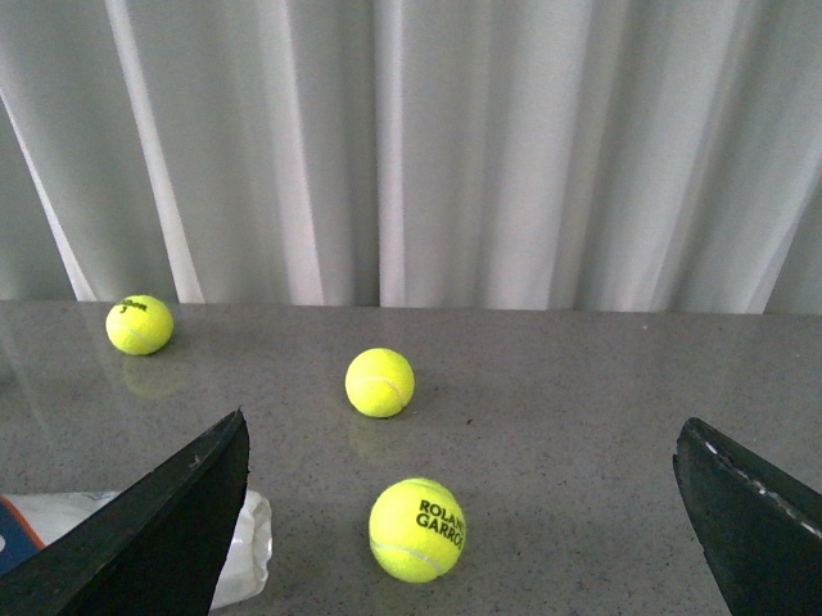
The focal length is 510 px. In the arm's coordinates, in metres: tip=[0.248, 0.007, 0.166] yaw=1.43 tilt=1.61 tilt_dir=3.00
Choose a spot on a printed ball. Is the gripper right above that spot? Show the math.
Printed ball: at (418, 528)
Going straight down, the gripper lands: below the picture
Offset right in the picture ≈ -0.010 m
Offset up in the picture ≈ 0.149 m
Picture right, in the arm's axes = (cos(yaw), sin(yaw)) = (cos(1.43), sin(1.43)) = (0.140, 0.990)
Picture up, in the arm's axes = (-sin(yaw), cos(yaw)) = (-0.990, 0.140)
Move = offset right × picture right + offset up × picture up = -0.010 × (0.140, 0.990) + 0.149 × (-0.990, 0.140) = (-0.149, 0.011) m
Target = tip + move = (0.248, 0.007) + (-0.149, 0.011) = (0.099, 0.018) m
Distance to move = √((-0.149)² + 0.011²) = 0.149 m
Lined up (within 0.02 m)? 0.149 ≥ 0.02, so no
